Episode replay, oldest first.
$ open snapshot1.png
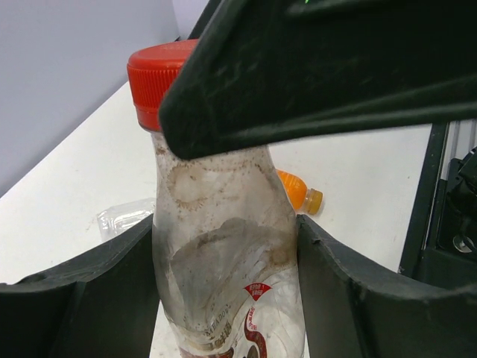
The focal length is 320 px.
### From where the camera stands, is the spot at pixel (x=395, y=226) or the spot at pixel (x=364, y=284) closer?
The spot at pixel (x=364, y=284)

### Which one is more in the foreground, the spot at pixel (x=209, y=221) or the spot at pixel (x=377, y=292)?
The spot at pixel (x=377, y=292)

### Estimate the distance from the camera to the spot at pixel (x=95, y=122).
29 inches

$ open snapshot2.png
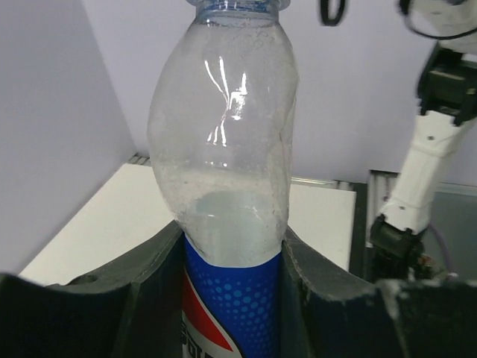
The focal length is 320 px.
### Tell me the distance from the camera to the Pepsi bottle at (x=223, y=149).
4 inches

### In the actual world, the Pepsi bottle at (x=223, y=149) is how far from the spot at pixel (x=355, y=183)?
32 inches

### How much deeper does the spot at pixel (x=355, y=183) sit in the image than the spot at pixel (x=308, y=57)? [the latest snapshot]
5 inches

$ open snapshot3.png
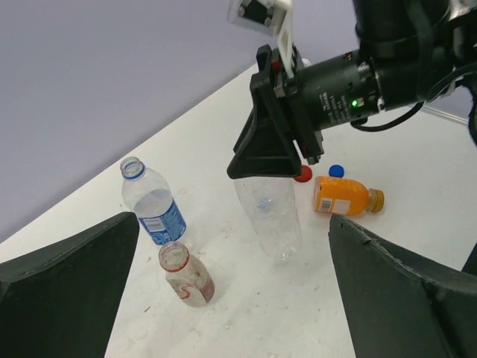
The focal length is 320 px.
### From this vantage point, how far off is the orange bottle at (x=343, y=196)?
22 inches

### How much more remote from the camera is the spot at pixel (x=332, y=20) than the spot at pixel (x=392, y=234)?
12 inches

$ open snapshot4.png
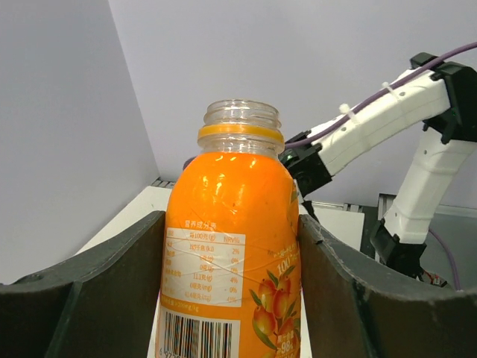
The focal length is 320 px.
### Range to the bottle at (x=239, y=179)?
5 inches

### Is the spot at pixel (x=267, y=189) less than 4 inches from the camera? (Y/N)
N

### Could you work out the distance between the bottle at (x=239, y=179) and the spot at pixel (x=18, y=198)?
30 inches

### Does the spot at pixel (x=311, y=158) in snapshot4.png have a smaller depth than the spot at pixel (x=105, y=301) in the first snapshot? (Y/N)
N

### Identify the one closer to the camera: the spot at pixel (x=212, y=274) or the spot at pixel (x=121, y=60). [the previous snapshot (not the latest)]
The spot at pixel (x=212, y=274)

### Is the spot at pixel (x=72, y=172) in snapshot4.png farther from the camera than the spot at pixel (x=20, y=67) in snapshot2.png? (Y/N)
Y

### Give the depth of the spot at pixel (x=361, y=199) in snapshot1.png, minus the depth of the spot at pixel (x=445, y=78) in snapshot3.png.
13 inches

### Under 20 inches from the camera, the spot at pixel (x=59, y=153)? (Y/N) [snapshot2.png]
N

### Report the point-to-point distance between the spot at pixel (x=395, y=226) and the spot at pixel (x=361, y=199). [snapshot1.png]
3 inches

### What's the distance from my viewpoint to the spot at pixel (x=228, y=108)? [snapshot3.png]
34 inches

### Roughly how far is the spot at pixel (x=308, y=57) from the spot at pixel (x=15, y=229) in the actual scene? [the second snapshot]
30 inches

